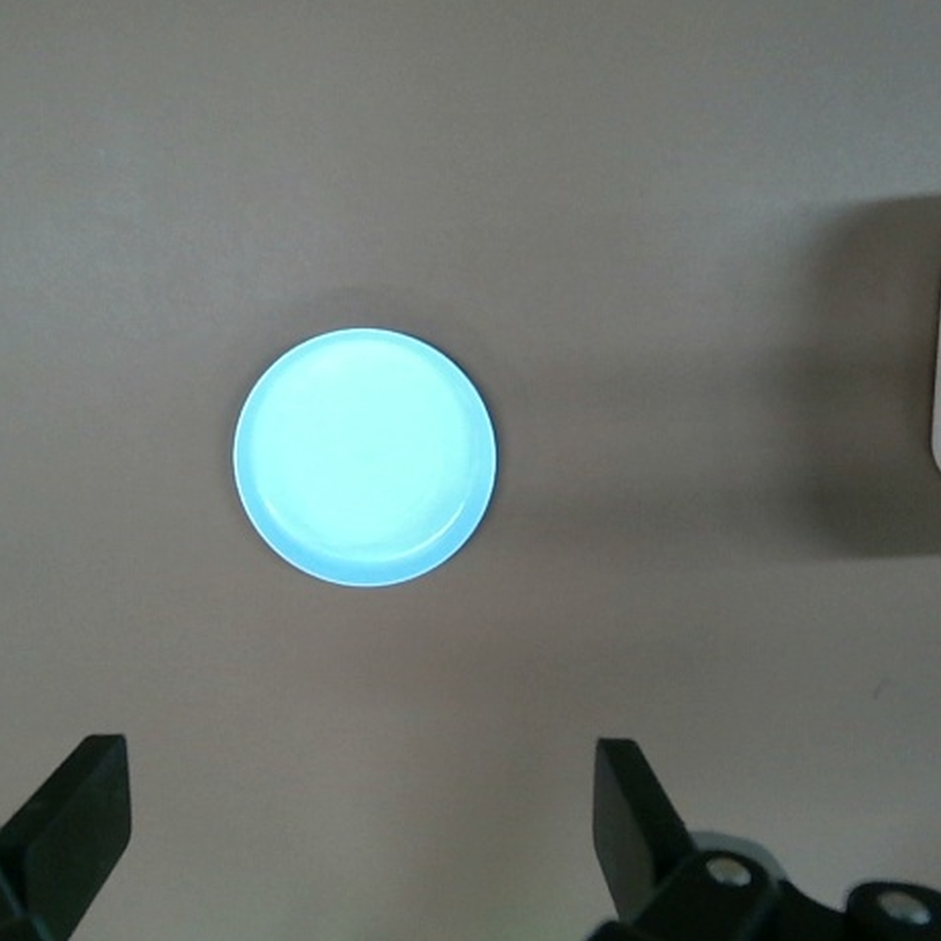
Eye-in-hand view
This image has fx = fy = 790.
**Question:** How far is it from the fingertips to the blue plate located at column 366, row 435?
**Answer:** Approx. 42.1 cm.

